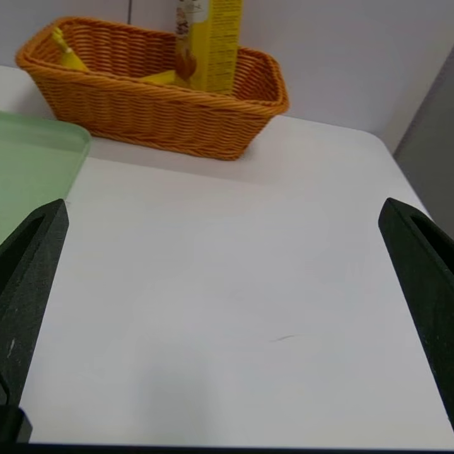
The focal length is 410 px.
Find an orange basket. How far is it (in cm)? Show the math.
Pixel: (168, 117)
Opposite edges: (16, 62), (279, 113)
Apparent span = √((279 - 16)² + (113 - 62)²) = 268 px
True span ≈ 26.7 cm
Distance from the camera = focal length × true span / apparent span = 410 × 26.7 / 268 = 40.8 cm
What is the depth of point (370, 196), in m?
0.486
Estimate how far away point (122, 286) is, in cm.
32.3
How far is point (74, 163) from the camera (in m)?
0.434
